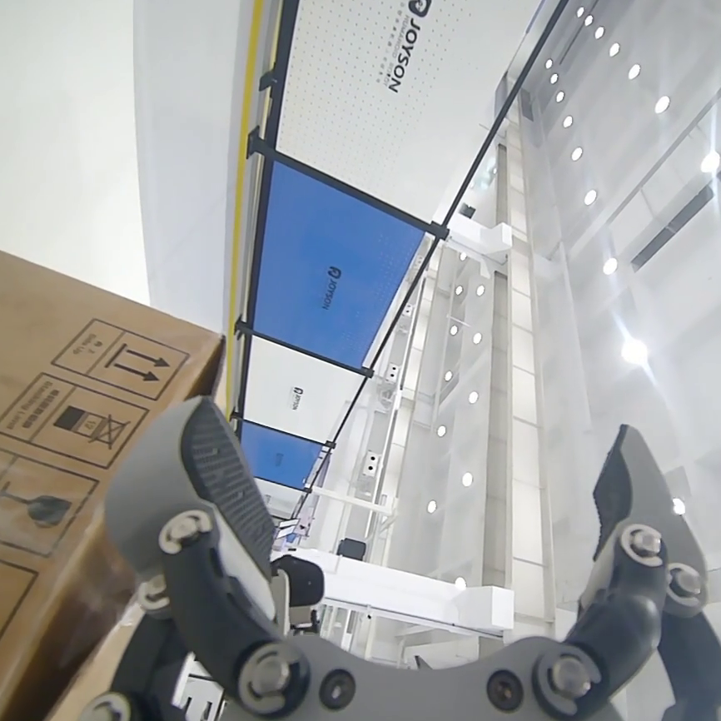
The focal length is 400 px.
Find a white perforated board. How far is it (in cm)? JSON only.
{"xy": [400, 142], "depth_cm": 202.2}
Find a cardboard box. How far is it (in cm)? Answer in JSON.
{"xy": [18, 377], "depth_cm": 16.5}
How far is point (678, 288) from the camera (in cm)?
442.9
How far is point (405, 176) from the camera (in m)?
2.15
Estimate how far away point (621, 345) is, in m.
4.86
